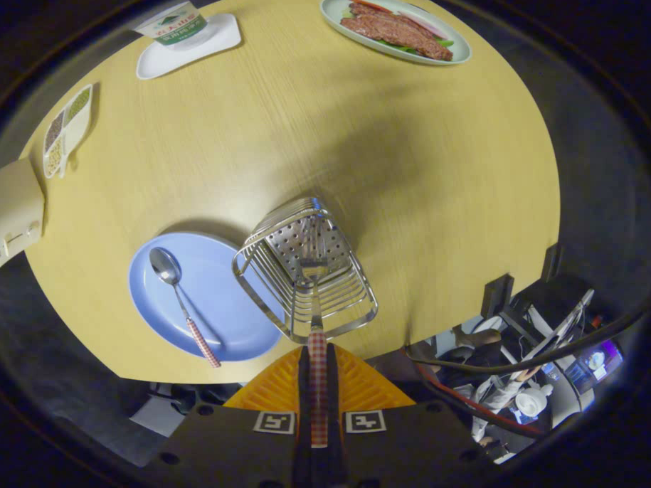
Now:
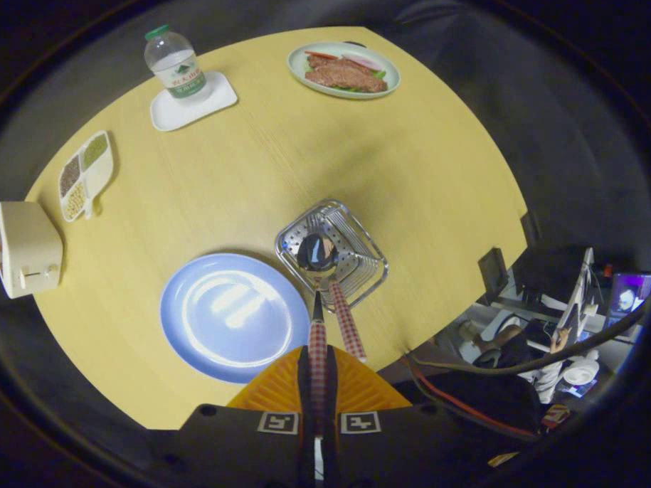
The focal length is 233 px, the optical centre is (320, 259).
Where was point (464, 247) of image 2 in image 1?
[477, 266]
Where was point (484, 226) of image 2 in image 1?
[508, 247]
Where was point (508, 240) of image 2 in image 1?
[524, 269]
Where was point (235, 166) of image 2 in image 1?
[221, 123]
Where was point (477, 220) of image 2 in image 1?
[503, 239]
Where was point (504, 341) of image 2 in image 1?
[480, 344]
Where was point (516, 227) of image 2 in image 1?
[539, 257]
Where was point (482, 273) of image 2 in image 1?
[484, 297]
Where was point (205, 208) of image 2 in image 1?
[178, 174]
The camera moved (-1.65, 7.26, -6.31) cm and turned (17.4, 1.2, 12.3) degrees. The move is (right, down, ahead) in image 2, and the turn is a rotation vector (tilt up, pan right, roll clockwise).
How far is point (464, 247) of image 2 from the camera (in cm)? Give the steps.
In image 1: (477, 266)
Lens distortion: too large to triangulate
Estimated depth: about 34.8 cm
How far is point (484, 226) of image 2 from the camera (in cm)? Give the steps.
In image 1: (508, 247)
Lens distortion: too large to triangulate
Estimated depth: about 35.5 cm
